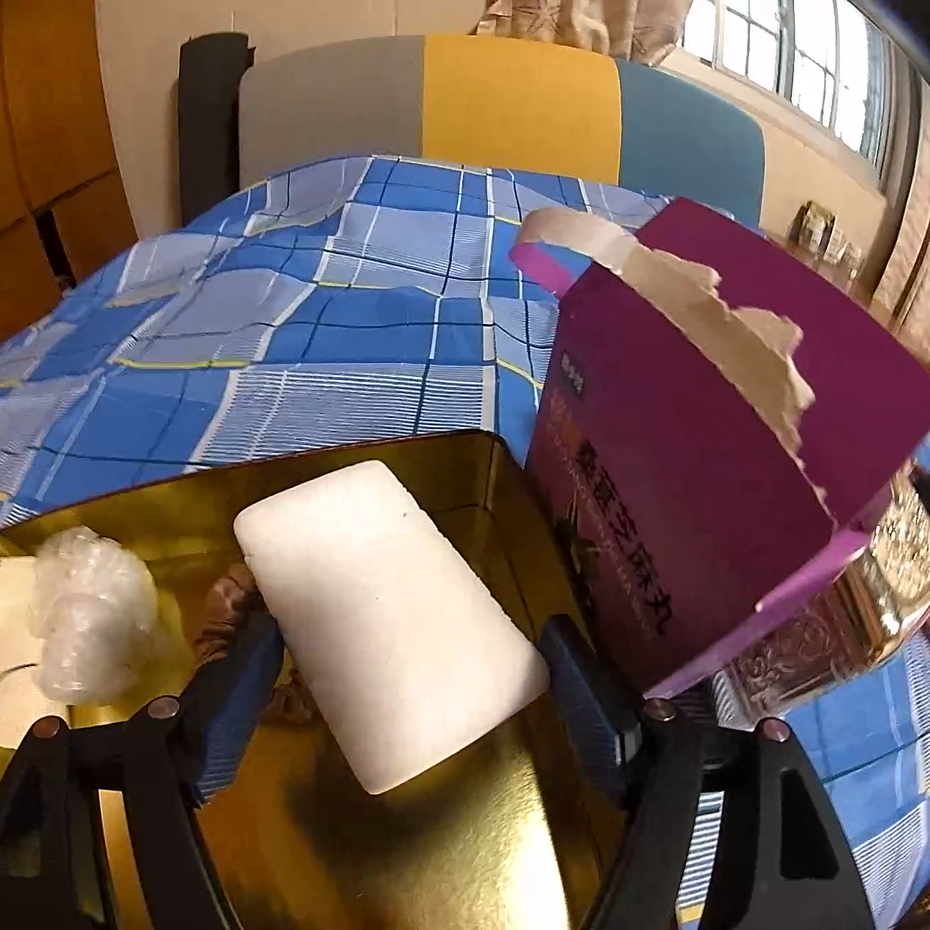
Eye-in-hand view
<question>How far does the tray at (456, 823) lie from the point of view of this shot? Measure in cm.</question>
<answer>13.0 cm.</answer>
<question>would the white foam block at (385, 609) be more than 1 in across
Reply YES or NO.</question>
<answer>YES.</answer>
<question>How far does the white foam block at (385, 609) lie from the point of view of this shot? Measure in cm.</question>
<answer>Estimated at 11.3 cm.</answer>
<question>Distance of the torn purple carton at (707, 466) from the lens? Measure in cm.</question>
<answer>I'd say 7.4 cm.</answer>
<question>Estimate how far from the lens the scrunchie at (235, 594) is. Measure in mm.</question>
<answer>Somewhere near 171 mm.</answer>
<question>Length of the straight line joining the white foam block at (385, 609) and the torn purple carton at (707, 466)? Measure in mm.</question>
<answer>approx 85 mm</answer>
